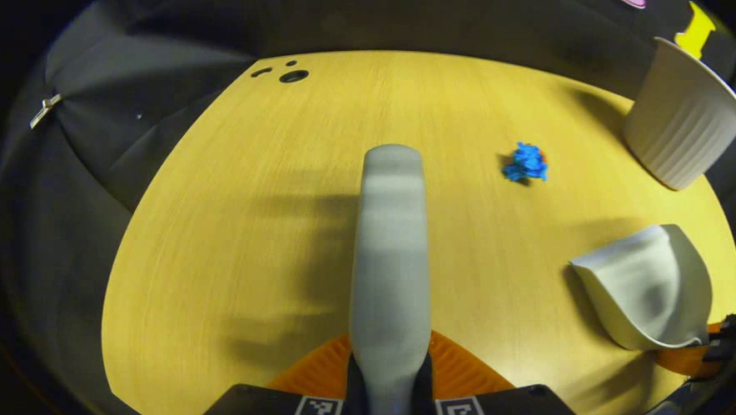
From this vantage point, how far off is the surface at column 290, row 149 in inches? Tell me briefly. Close to 11.6 inches.
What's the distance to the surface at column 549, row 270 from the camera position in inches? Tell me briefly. Close to 7.7 inches.
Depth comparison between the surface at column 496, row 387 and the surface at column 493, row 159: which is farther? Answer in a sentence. The surface at column 493, row 159 sits farther back.
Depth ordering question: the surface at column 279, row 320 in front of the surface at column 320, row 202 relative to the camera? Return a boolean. true
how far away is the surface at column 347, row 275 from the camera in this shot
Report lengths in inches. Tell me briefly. Somewhere near 8.2 inches.
